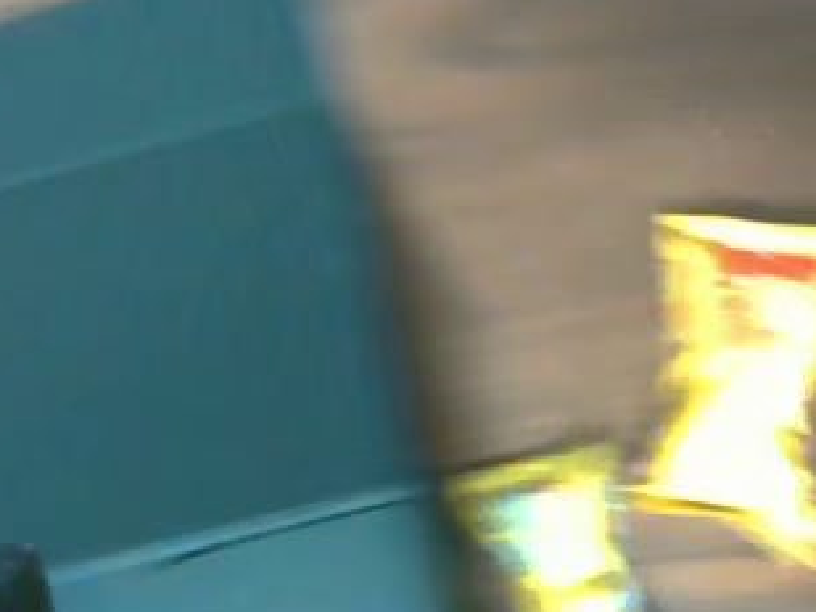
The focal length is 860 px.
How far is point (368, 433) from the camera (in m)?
0.265
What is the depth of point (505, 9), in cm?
36.1
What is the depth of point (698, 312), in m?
0.336
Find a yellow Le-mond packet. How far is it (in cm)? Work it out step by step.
Position in the image: (761, 278)
Edges: (740, 529), (767, 222)
Size in pixels = √((767 - 740)² + (529 - 222)²) = 308 px
True size ≈ 12.0 cm
Distance = focal length × true size / size in pixels = 860 × 12.0 / 308 = 33.5 cm
